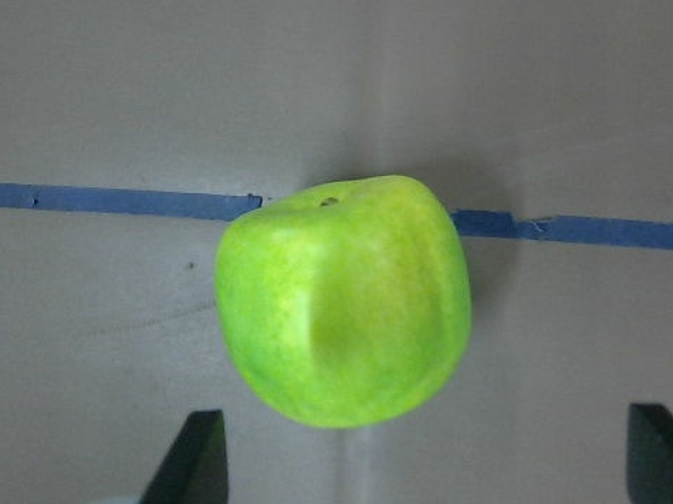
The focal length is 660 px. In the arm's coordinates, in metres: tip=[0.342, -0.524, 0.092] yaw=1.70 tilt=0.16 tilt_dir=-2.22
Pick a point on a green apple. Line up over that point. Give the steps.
Green apple: at (344, 304)
Where the gripper would land: (427, 382)
Error right in the image ≈ -0.022 m
Error up in the image ≈ 0.025 m
Image right, in the arm's axes = (cos(yaw), sin(yaw)) = (cos(1.70), sin(1.70)) = (-0.129, 0.992)
Image up, in the arm's axes = (-sin(yaw), cos(yaw)) = (-0.992, -0.129)
Move = error right × image right + error up × image up = -0.022 × (-0.129, 0.992) + 0.025 × (-0.992, -0.129) = (-0.022, -0.025) m
Target = tip + move = (0.342, -0.524) + (-0.022, -0.025) = (0.320, -0.549) m
Length of the move = √((-0.022)² + (-0.025)²) = 0.033 m
Lined up before moving (within 0.02 m)? 0.033 ≥ 0.02, so no
